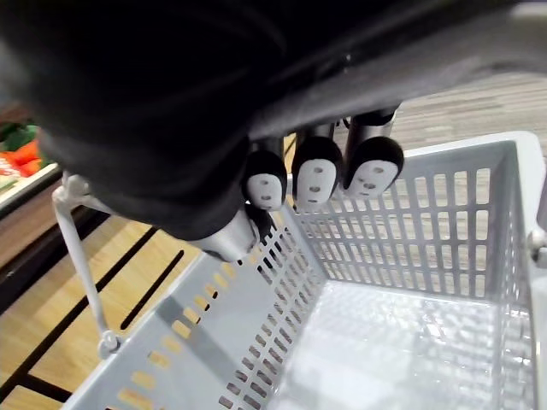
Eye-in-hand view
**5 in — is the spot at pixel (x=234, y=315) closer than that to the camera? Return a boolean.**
false

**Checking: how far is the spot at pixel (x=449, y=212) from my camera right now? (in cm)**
23.2 cm

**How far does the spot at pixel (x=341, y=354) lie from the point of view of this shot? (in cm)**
30.4 cm

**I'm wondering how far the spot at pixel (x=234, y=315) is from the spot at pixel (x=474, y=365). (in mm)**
235 mm

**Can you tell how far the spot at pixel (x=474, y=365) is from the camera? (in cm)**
24.1 cm

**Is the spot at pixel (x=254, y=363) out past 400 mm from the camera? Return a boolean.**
false

